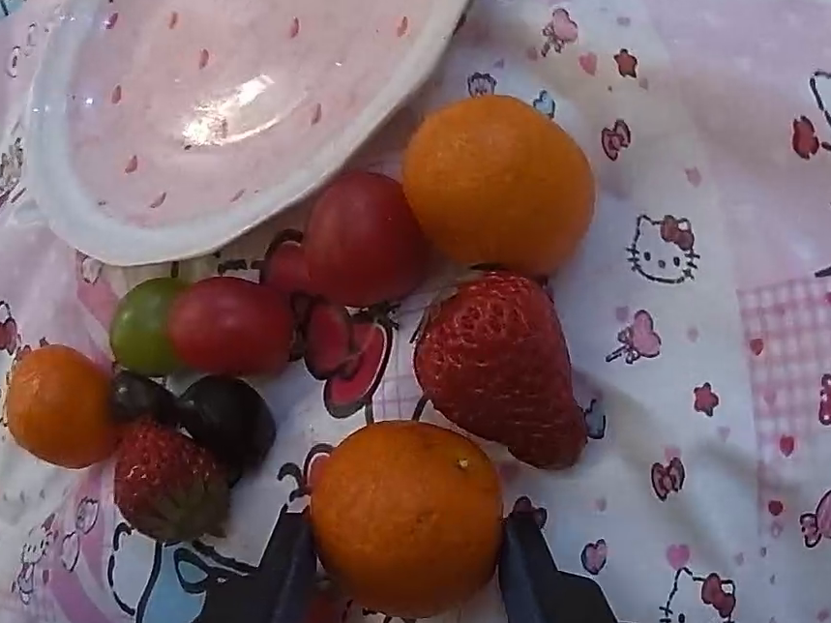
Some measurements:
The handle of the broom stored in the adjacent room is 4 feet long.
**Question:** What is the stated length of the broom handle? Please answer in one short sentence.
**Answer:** The broom handle is 4 feet long.

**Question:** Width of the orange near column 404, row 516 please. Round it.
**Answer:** About 4 cm

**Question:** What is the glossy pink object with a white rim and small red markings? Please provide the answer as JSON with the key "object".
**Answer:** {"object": "plate"}

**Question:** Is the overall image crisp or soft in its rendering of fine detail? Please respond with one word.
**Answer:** Soft

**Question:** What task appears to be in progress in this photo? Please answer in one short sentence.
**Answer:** The gripper appears to be grasping an orange citrus fruit.

